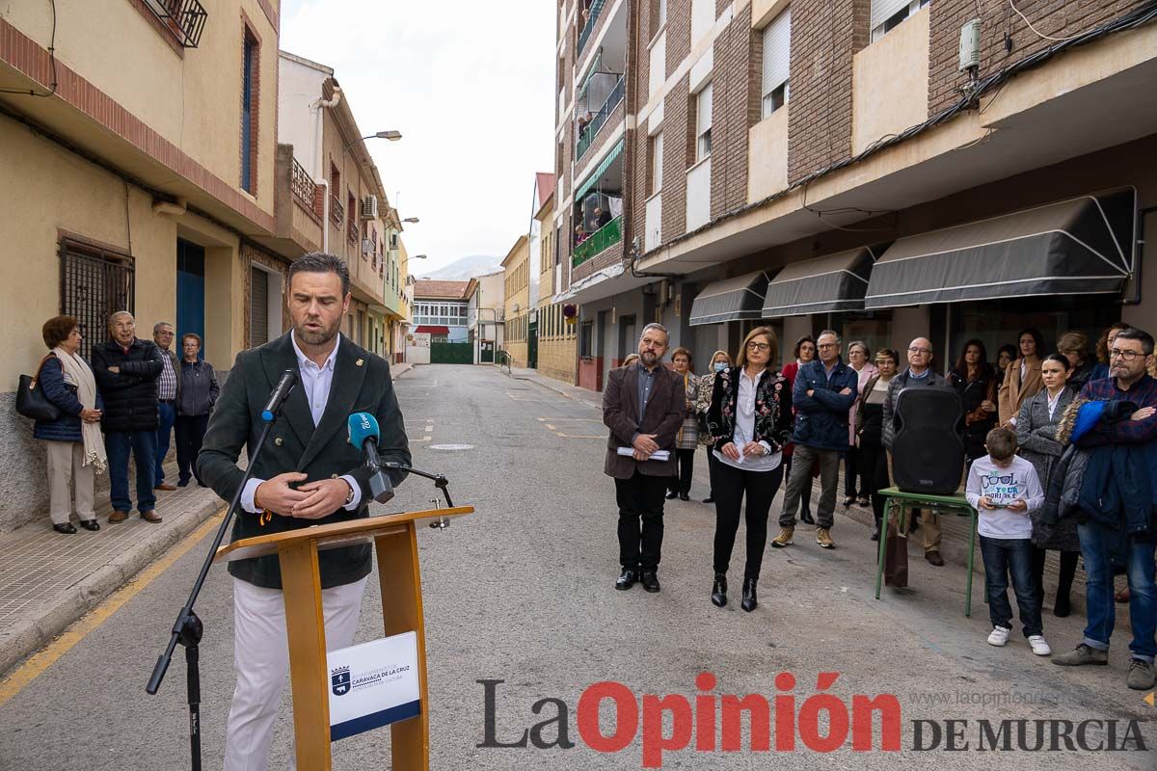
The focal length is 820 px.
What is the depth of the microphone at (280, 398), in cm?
242.9
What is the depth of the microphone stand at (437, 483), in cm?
255.9
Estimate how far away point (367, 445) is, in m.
2.441
